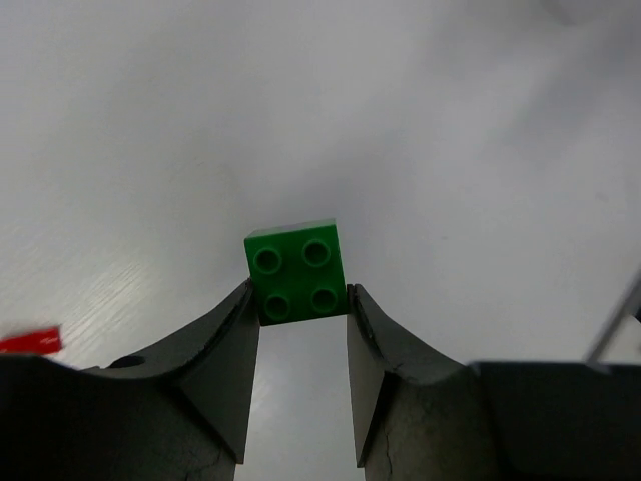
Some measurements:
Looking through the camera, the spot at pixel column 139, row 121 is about 10.5 in away.
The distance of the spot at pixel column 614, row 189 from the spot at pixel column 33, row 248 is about 20.3 in.
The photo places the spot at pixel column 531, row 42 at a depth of 14.8 in.
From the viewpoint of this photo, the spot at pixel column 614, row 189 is 15.9 in away.
